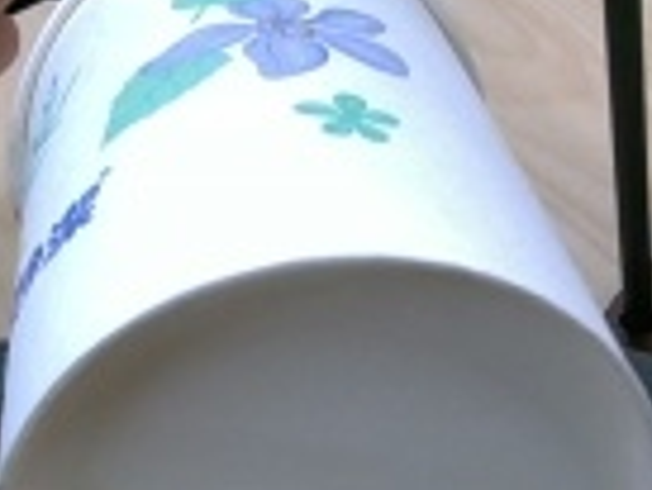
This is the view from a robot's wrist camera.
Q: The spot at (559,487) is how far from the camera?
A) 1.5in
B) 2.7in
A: B) 2.7in
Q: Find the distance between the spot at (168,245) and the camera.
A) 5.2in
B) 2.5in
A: B) 2.5in
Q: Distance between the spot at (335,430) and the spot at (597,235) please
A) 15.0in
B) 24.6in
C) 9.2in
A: C) 9.2in
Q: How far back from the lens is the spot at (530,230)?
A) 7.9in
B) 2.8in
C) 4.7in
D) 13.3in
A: B) 2.8in
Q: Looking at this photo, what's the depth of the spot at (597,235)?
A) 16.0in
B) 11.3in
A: B) 11.3in
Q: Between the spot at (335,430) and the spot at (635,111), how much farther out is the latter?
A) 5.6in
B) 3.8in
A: A) 5.6in
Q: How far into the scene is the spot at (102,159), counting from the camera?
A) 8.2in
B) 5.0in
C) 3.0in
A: C) 3.0in
